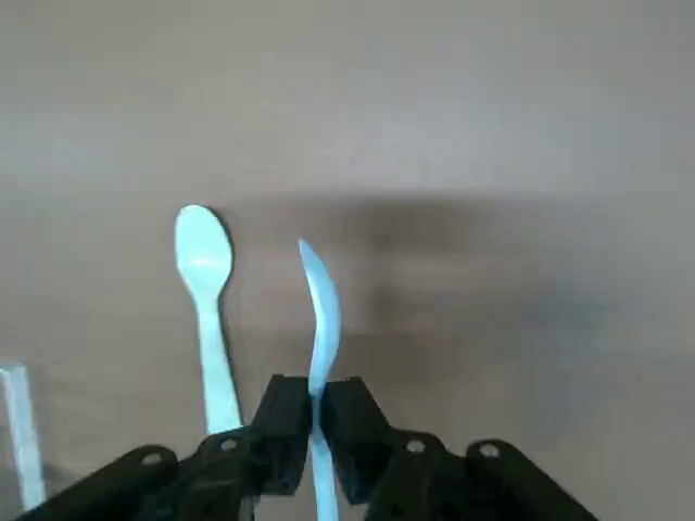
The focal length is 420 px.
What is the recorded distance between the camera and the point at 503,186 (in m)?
0.216

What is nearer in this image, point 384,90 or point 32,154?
point 384,90

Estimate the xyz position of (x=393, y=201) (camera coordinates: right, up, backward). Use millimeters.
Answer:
(23, 34, -226)

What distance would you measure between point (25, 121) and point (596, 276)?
1.106 feet

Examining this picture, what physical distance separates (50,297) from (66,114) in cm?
11.6

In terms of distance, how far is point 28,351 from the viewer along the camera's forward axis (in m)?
0.281

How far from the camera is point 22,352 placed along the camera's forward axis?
0.282m

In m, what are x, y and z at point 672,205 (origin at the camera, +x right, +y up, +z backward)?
(0.159, 0.029, -0.206)

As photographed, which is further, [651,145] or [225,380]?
[225,380]

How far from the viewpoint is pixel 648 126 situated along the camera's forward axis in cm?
20.1

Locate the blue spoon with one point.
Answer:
[319,315]

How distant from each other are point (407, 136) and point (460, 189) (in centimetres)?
3.9

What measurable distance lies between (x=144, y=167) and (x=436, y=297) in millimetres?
184

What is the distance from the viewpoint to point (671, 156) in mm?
202

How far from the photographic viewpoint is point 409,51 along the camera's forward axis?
8.28 inches

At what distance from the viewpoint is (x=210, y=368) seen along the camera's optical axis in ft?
0.848

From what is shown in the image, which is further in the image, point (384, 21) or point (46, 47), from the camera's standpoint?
point (46, 47)

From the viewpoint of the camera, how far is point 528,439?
240 mm
